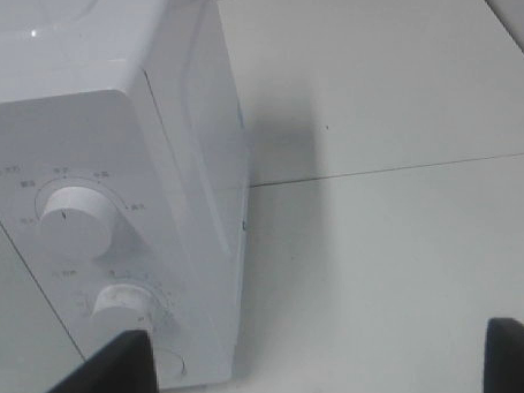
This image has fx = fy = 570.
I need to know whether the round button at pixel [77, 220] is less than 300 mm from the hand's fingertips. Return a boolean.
true

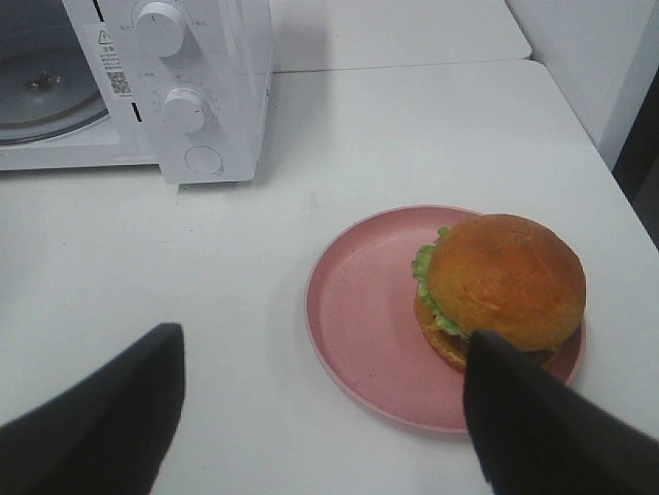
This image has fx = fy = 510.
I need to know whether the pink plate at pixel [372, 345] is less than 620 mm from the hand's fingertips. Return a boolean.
true

